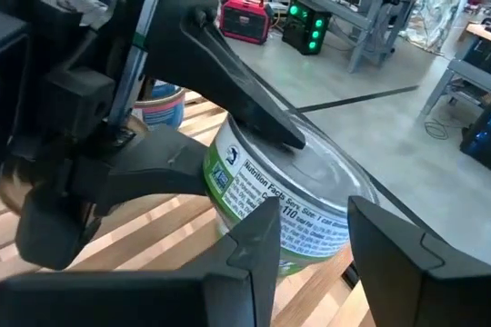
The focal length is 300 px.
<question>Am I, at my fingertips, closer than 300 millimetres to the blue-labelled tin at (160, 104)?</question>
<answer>yep</answer>
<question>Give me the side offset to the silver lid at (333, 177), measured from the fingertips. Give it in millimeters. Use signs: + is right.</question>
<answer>13</answer>
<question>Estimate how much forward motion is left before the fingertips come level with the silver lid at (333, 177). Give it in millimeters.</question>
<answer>28</answer>
